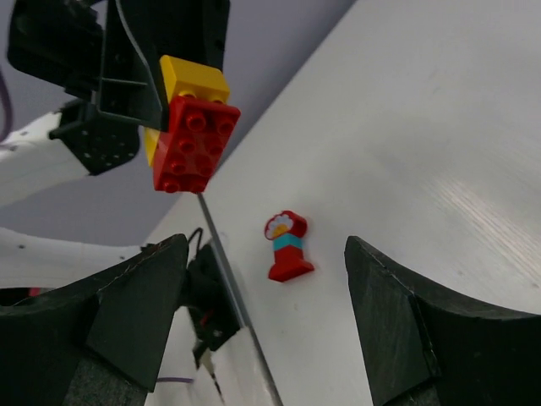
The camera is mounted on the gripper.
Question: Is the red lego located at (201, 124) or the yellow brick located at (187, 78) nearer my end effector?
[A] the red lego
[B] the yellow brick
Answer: [A] the red lego

